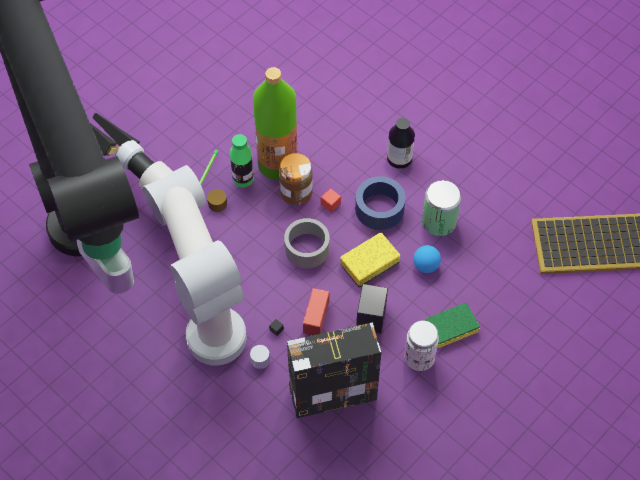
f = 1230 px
A string stretched from the jar at pixel (295, 179) to the ball at pixel (427, 259) would measure 0.32 m.
The real-world distance between pixel (540, 219) and the bottle at pixel (400, 144) is approximately 0.34 m.
The camera sees pixel (540, 219) at a depth of 2.60 m.
Between the jar at pixel (295, 179) and pixel (15, 64), the one more in the foreground is pixel (15, 64).
The ball at pixel (427, 259) sits 2.50 m from the camera.
The photo places the bottle at pixel (400, 144) at a depth of 2.61 m.
The photo places pixel (26, 26) at a depth of 1.90 m.
